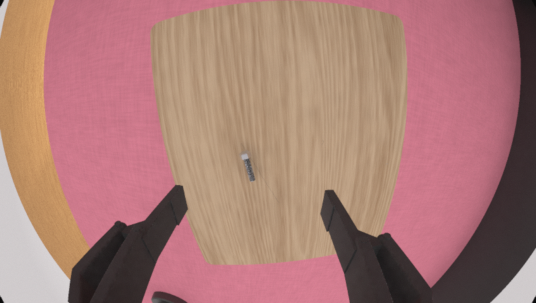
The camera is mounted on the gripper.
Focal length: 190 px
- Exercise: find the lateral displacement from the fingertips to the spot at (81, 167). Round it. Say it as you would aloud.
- Twenty-five centimetres to the left.
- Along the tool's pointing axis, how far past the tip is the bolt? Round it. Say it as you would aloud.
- Five centimetres.
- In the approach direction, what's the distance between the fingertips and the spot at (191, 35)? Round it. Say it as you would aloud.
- Five centimetres.
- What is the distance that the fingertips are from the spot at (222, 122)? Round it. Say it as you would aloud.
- Eight centimetres.
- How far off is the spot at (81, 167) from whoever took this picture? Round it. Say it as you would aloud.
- Eighteen centimetres.
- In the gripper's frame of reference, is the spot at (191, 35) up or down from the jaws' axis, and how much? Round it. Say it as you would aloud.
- Thirteen centimetres up.
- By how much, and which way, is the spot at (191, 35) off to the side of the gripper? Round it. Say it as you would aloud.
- Six centimetres to the left.
